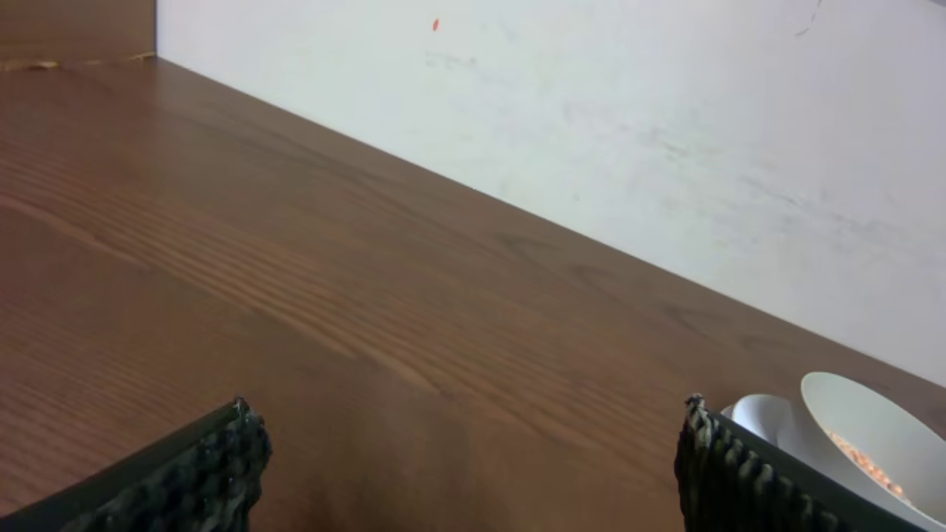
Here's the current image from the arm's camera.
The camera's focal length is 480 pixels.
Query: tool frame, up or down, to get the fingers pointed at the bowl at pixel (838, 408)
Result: Down.
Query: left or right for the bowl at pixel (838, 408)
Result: Right.
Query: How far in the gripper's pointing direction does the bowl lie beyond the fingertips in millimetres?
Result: 205 mm.
